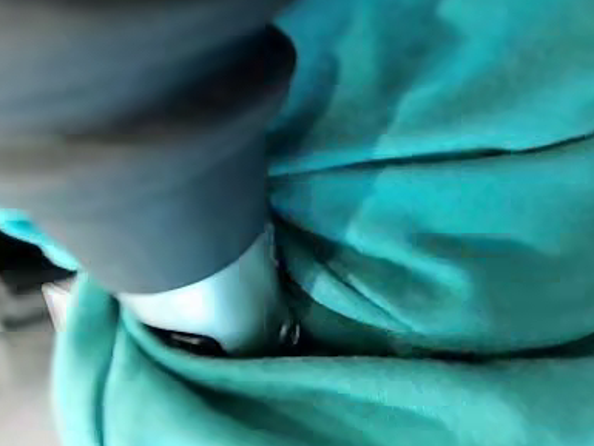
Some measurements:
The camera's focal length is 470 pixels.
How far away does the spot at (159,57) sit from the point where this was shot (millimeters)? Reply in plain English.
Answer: The distance between the lens and the spot at (159,57) is 61 mm.
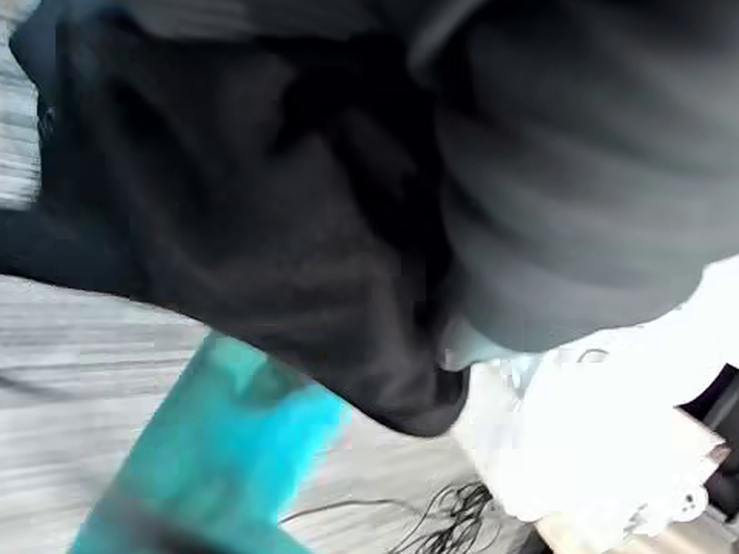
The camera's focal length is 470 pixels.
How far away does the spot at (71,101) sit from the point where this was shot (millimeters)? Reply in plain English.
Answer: The distance between the lens and the spot at (71,101) is 98 mm.
